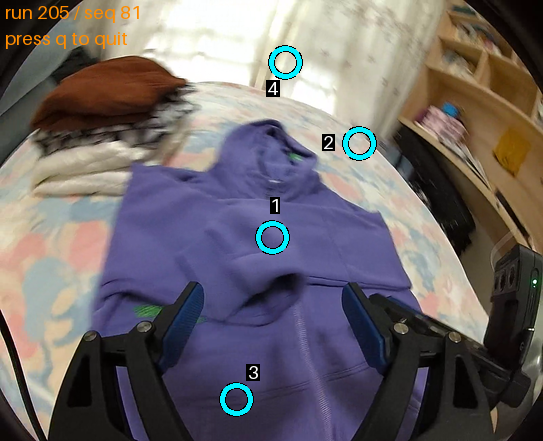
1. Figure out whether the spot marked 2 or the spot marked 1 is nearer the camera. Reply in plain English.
Measured from the camera, the closer of the spot marked 1 and the spot marked 2 is the spot marked 1.
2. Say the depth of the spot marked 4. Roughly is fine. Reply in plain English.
The depth at the spot marked 4 is 0.94 meters.
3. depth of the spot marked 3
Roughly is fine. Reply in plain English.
The spot marked 3 lies at roughly 0.14 meters from the camera.
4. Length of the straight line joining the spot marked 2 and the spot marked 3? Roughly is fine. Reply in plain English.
The vector from the spot marked 2 to the spot marked 3 has a length of 0.99 meters.
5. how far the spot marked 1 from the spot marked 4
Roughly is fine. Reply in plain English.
The segment joining the spot marked 1 and the spot marked 4 has a length of 1.23 meters.
